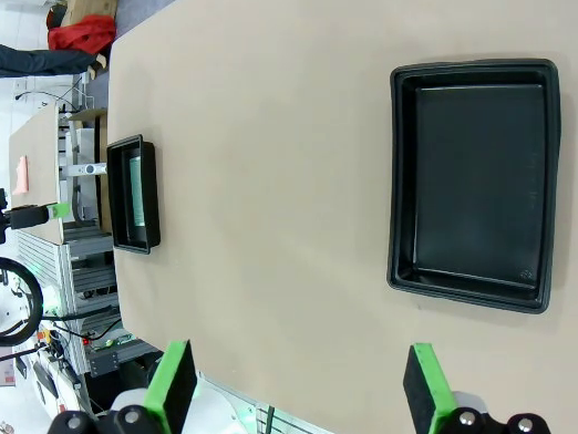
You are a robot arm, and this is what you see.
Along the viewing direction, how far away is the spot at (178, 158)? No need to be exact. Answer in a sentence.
By my estimate, the spot at (178, 158) is 0.57 m from the camera.
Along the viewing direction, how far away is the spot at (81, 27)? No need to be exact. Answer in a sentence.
By my estimate, the spot at (81, 27) is 2.26 m from the camera.
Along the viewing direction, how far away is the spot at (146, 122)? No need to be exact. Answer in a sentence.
By my estimate, the spot at (146, 122) is 0.62 m from the camera.
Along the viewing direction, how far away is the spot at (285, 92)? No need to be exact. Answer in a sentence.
By my estimate, the spot at (285, 92) is 0.43 m from the camera.
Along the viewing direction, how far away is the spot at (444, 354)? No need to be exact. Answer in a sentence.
By my estimate, the spot at (444, 354) is 0.33 m from the camera.
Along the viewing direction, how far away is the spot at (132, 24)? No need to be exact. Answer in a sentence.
By my estimate, the spot at (132, 24) is 2.32 m from the camera.
